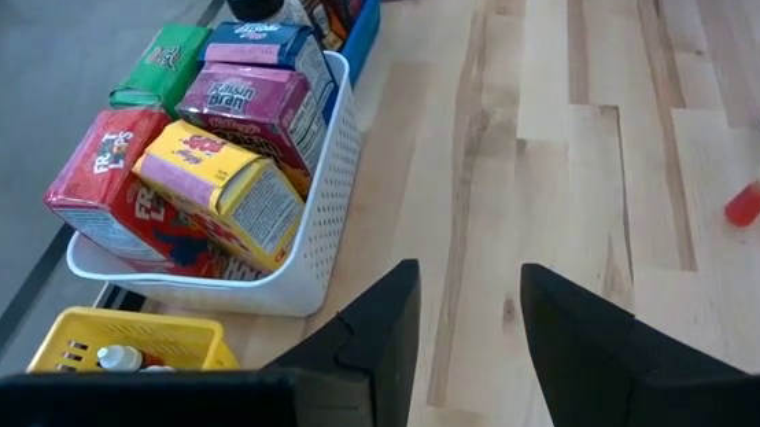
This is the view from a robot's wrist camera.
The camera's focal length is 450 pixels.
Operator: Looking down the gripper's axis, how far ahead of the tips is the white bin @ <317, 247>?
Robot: 16.8 centimetres.
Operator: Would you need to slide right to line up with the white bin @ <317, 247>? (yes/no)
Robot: No.
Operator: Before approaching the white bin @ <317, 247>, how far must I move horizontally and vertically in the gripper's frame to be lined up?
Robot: 8.5 centimetres left and 7.3 centimetres down.
